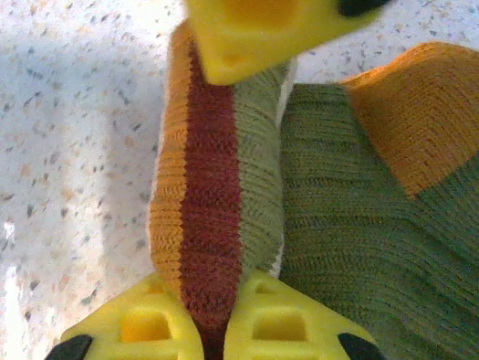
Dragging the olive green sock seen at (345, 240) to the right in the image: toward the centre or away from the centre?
away from the centre
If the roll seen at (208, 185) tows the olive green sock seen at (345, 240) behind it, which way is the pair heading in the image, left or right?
left
